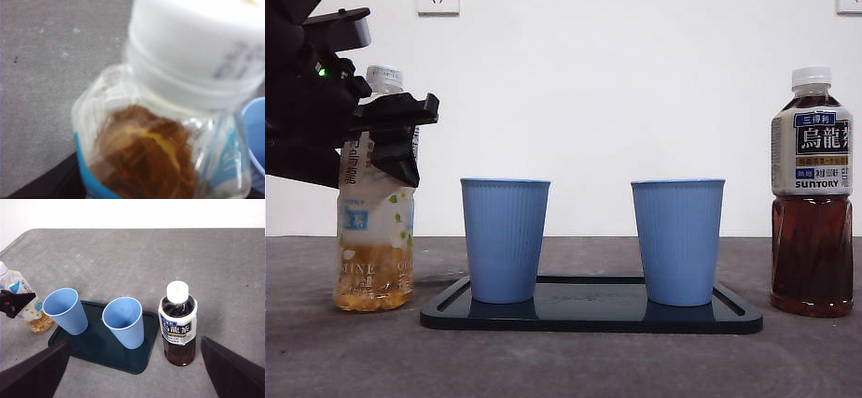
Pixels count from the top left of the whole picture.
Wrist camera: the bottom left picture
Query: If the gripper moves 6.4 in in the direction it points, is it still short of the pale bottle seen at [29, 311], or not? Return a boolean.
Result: True
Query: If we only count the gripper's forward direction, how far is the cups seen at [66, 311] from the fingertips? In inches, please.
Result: Approximately 10.3 in.
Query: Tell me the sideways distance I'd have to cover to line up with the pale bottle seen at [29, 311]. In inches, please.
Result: Left by 10.0 in.
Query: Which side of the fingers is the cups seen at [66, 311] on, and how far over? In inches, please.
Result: Left by 5.9 in.
